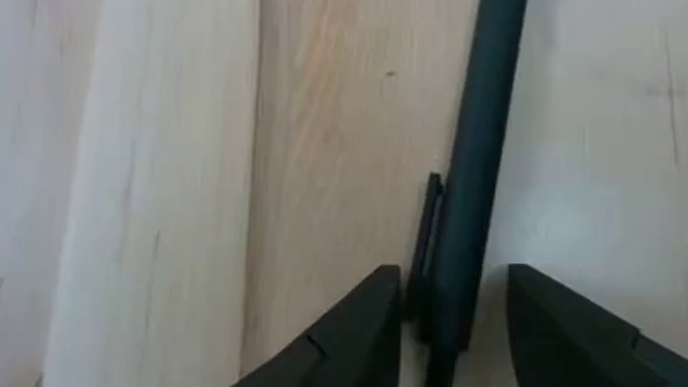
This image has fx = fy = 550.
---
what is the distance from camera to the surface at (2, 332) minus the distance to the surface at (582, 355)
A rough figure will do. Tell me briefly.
Around 5 cm deeper.
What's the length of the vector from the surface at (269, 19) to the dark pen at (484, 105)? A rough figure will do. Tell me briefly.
I'd say 5 cm.
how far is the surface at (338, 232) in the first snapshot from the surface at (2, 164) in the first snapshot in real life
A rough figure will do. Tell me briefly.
Close to 7 cm.
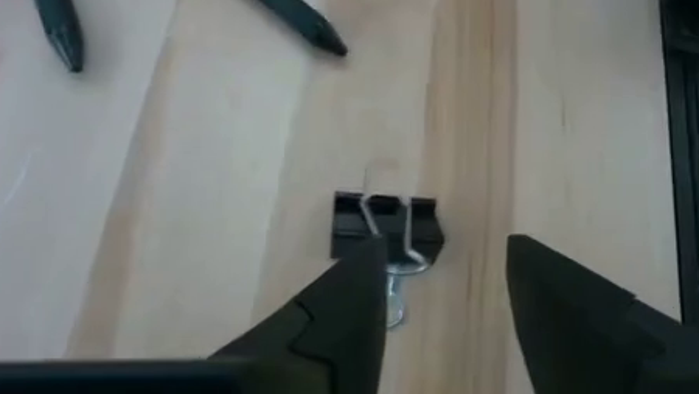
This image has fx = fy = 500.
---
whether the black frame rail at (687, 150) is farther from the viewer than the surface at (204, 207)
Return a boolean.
True
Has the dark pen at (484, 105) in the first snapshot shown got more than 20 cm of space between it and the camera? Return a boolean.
False
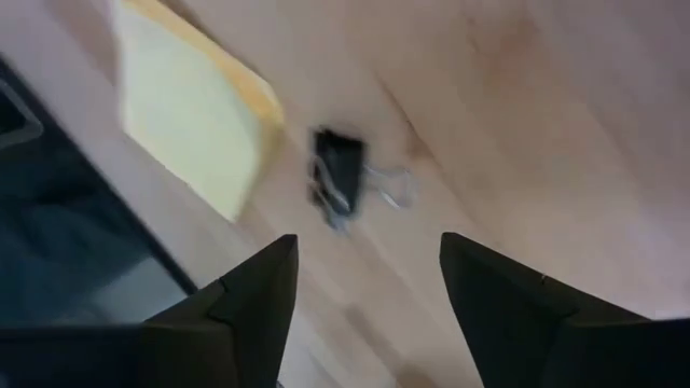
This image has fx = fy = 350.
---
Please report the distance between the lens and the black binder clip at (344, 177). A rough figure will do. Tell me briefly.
I'd estimate 13 cm.
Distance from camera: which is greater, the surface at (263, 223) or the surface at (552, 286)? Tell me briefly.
Farther: the surface at (263, 223)
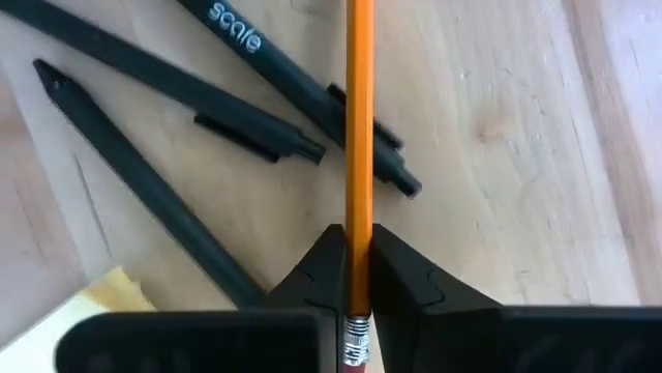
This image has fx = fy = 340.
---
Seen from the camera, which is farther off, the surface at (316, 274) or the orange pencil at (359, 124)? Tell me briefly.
The orange pencil at (359, 124).
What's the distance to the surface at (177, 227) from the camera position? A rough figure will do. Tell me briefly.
The camera is 11 cm from the surface at (177, 227).
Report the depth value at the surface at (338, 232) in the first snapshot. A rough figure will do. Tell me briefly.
About 11 cm from the camera.
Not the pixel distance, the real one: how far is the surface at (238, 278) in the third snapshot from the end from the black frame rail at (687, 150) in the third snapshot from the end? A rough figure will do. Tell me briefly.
Looks like 19 cm.
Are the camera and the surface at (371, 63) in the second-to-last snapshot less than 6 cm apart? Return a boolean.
False
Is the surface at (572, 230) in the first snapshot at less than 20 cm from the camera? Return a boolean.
True
